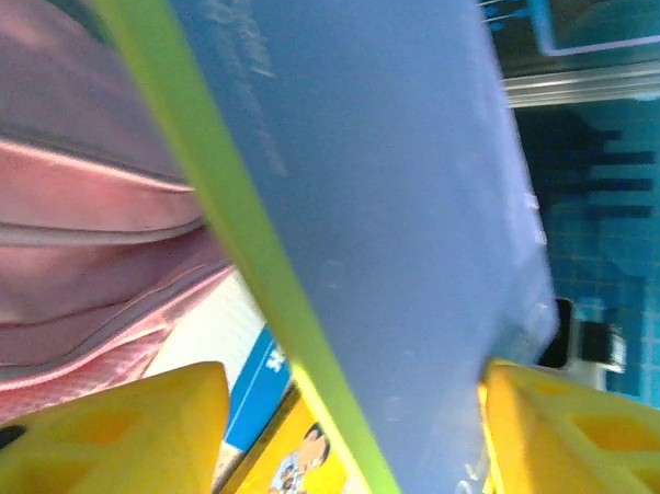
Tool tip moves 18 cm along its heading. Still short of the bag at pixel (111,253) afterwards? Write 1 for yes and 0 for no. 0
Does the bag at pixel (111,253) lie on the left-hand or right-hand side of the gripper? left
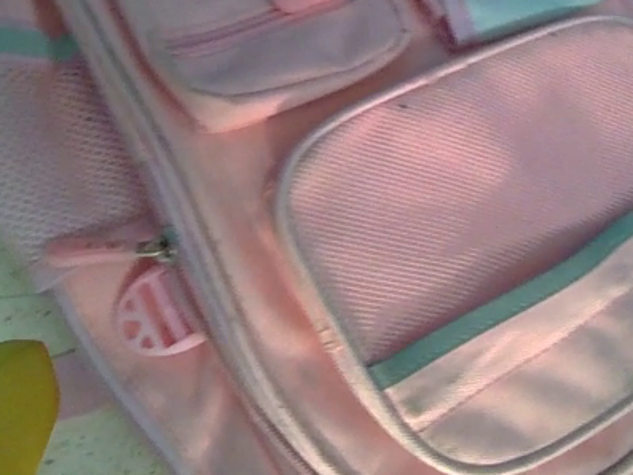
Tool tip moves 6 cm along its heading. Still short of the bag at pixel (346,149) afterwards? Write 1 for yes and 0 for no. 1
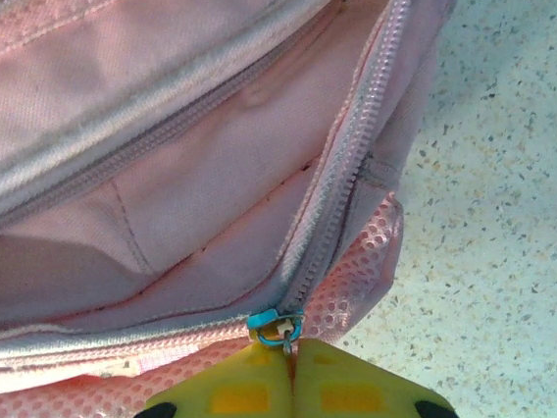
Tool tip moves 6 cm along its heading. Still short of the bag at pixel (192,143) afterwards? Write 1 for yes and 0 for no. 1
